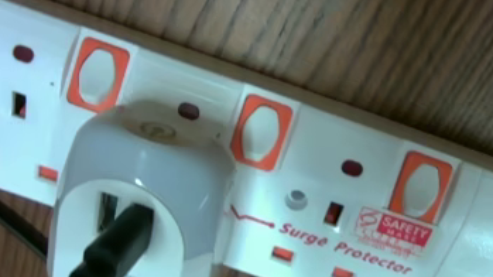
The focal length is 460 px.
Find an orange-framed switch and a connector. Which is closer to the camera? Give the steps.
Orange-framed switch: at (424, 175), depth ≈ 14.6 cm
Connector: at (117, 248), depth ≈ 10.5 cm
Comparison: 10.5 < 14.6
Answer: connector
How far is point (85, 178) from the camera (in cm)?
11.8
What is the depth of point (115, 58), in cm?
14.2
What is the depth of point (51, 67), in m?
0.141
